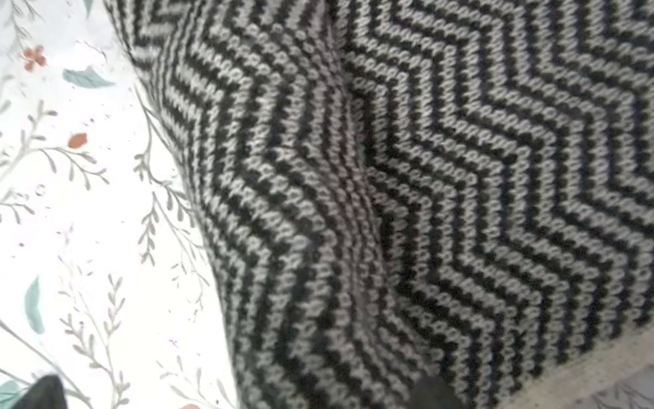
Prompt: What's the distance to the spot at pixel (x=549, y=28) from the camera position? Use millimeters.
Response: The spot at pixel (x=549, y=28) sits about 199 mm away.

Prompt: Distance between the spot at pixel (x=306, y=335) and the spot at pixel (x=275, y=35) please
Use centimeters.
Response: Roughly 9.8 cm in a straight line.

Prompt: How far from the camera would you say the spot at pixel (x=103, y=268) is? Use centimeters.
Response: That's 20.5 cm.

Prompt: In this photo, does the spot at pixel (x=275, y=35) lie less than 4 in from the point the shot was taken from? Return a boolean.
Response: false

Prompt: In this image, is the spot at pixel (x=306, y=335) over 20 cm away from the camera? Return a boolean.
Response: false

